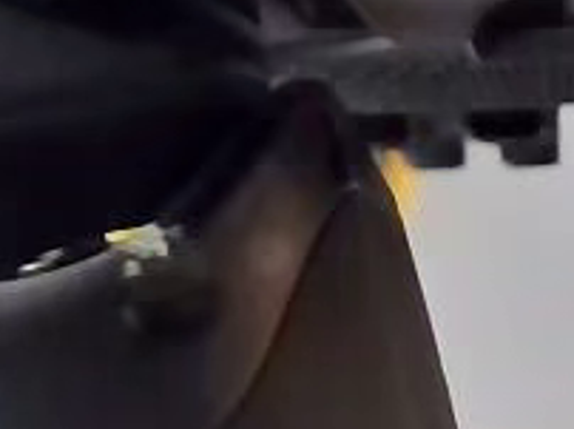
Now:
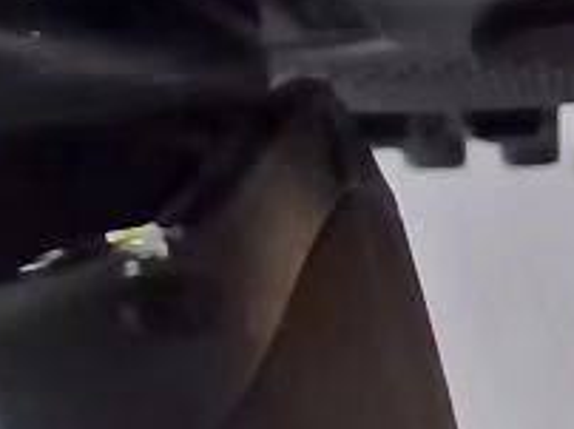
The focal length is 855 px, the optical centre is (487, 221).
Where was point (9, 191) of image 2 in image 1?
on the gripper
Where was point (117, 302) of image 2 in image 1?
on the gripper
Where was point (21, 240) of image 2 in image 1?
on the gripper
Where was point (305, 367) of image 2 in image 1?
on the gripper
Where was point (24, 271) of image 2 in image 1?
on the gripper
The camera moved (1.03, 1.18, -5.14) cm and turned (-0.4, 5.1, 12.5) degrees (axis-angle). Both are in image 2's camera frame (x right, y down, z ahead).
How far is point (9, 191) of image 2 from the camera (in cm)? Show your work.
Same point in image 1: it moves with the camera, so can't triangulate
Estimated depth ≈ 6.3 cm
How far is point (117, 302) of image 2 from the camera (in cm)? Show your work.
Same point in image 1: it moves with the camera, so can't triangulate
Estimated depth ≈ 5.1 cm
